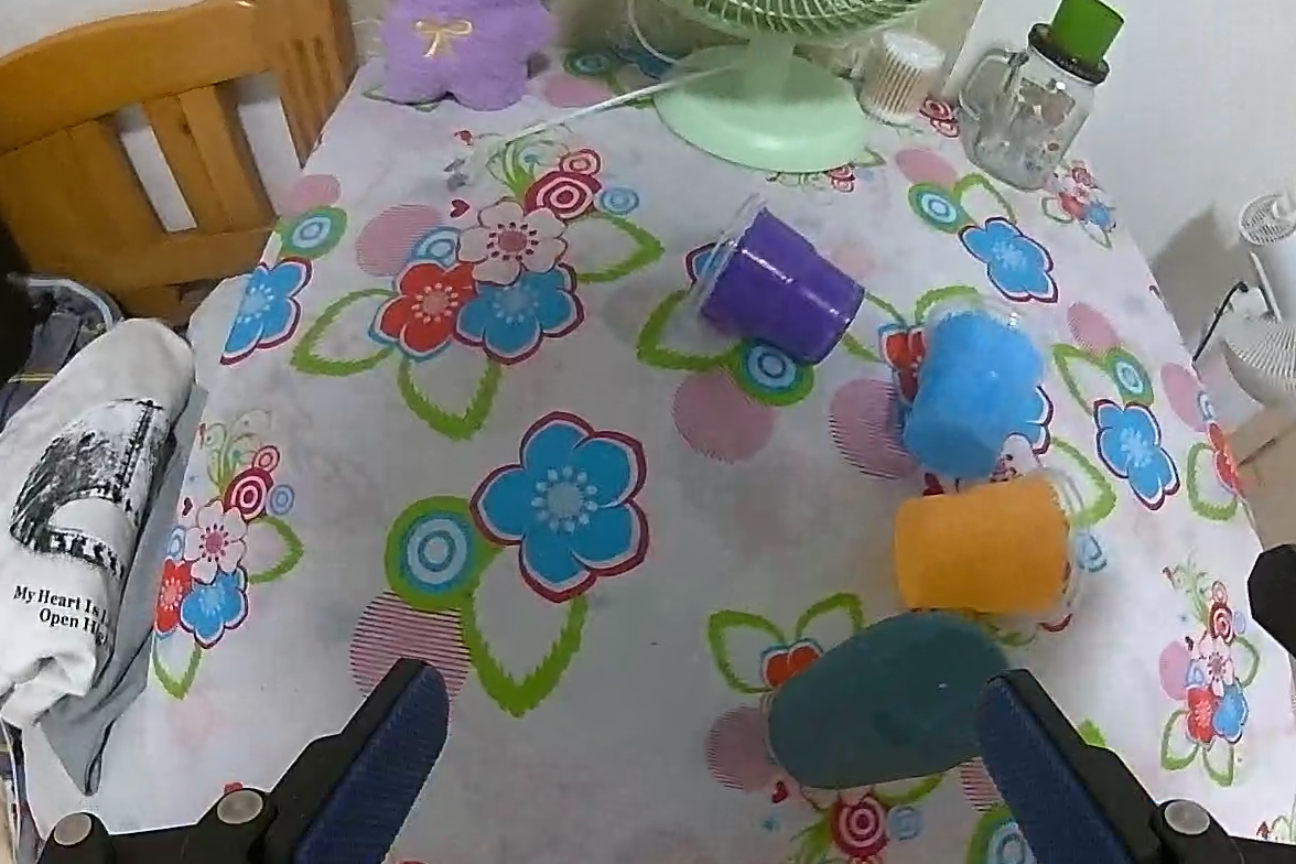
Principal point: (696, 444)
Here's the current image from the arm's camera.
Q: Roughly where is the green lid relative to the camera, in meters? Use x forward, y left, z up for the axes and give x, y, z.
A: 0.381, -0.297, 0.350
